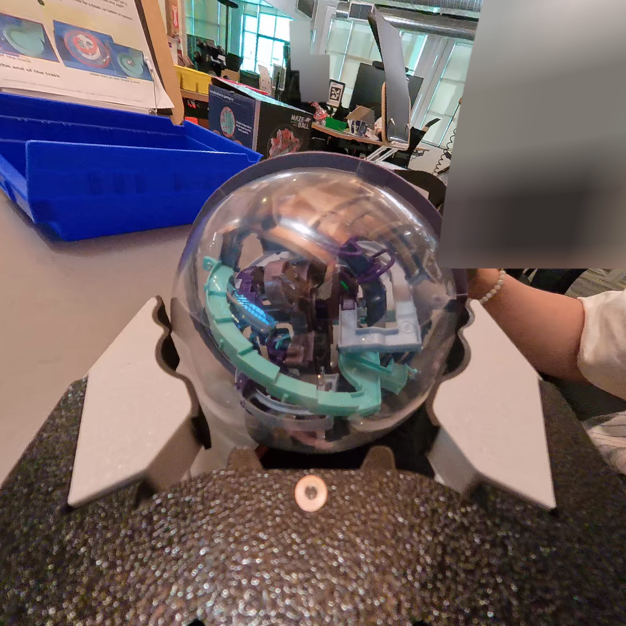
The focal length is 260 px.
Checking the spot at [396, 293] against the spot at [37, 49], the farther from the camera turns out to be the spot at [37, 49].
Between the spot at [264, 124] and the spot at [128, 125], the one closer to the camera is the spot at [128, 125].
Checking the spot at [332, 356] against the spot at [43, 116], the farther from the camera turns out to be the spot at [43, 116].
